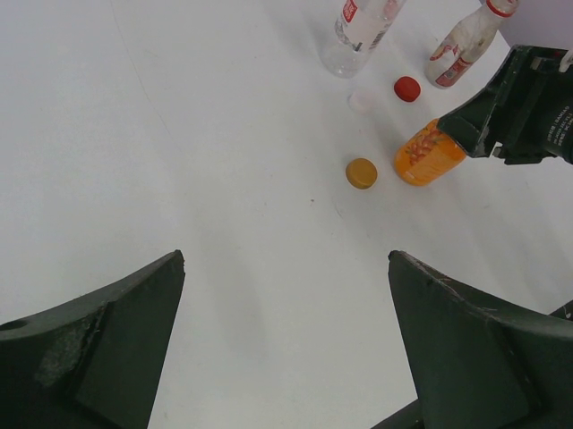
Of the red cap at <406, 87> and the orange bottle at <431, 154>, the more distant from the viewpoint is the red cap.
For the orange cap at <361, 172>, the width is 4 centimeters.
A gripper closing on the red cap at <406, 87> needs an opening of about 4 centimeters.
